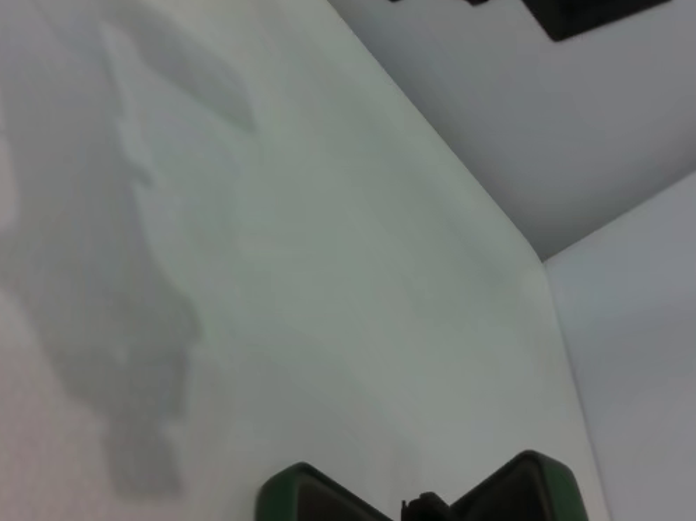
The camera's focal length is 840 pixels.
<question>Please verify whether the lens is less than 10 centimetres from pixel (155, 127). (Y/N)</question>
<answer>N</answer>
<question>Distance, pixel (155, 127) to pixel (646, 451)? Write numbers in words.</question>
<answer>thirty-five centimetres</answer>
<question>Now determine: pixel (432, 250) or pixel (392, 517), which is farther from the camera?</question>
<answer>pixel (432, 250)</answer>
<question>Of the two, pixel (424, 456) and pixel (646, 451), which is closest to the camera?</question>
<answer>pixel (424, 456)</answer>
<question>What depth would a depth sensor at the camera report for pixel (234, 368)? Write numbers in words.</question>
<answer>twenty-eight centimetres</answer>
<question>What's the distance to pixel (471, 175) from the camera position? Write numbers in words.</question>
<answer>sixty-eight centimetres</answer>
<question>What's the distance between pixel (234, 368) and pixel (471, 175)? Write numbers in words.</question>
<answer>forty-three centimetres</answer>
